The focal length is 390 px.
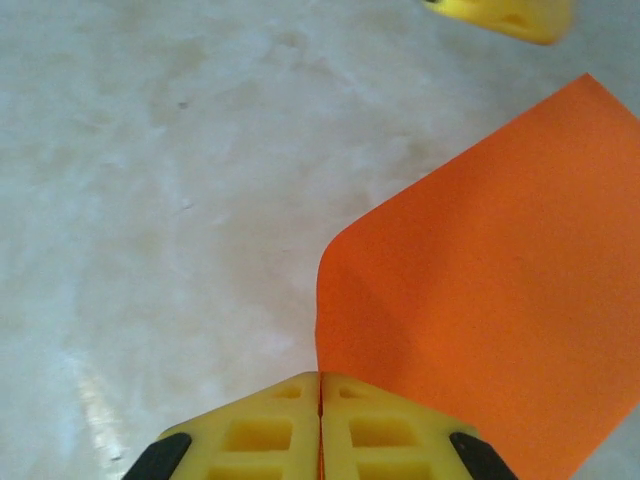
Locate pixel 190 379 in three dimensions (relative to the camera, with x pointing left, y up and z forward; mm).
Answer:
(44, -46, 132)

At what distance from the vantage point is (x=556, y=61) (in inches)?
7.84

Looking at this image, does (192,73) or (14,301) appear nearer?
(14,301)

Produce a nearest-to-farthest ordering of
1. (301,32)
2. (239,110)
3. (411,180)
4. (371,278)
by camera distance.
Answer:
1. (371,278)
2. (411,180)
3. (239,110)
4. (301,32)

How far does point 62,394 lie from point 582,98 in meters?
0.244

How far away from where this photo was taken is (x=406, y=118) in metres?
0.183

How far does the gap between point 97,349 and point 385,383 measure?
0.101 meters

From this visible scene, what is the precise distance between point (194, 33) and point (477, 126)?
0.519ft

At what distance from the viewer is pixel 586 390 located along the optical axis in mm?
124

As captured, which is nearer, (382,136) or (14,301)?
(14,301)

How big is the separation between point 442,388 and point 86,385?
0.389ft

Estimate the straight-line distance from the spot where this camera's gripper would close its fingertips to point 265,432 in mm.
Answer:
24

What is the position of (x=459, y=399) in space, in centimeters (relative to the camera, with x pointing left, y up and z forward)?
(-4.4, -4.9, 12.3)

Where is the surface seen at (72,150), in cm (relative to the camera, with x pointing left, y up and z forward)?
(11.4, 4.3, 17.9)

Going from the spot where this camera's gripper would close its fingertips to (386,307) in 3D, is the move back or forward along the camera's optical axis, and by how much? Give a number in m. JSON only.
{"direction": "forward", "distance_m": 0.045}

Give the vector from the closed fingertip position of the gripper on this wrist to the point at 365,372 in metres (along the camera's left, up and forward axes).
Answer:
(-0.014, -0.007, 0.036)

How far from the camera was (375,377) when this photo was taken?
12.8cm

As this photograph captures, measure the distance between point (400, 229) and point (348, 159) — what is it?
42 mm

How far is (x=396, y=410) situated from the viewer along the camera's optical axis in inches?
2.80

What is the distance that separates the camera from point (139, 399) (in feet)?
0.426

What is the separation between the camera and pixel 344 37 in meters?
0.210

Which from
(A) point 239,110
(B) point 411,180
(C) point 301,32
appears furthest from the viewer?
(C) point 301,32

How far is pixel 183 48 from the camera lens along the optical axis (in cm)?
20.9

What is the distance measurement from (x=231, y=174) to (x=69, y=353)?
91mm

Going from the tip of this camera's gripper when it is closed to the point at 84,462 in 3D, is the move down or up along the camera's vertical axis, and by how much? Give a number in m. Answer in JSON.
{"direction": "down", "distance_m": 0.033}

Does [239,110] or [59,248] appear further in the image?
[239,110]

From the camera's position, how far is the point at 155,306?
0.144 meters
